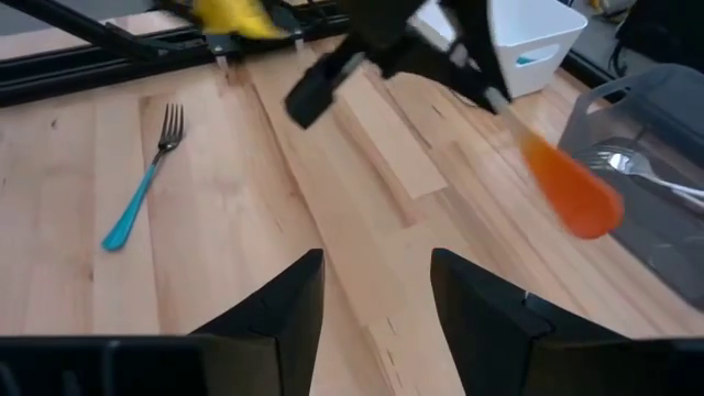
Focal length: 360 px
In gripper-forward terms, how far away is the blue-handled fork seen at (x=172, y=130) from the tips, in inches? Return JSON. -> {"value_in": 11.7}
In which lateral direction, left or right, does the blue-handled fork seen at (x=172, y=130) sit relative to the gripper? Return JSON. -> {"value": "left"}
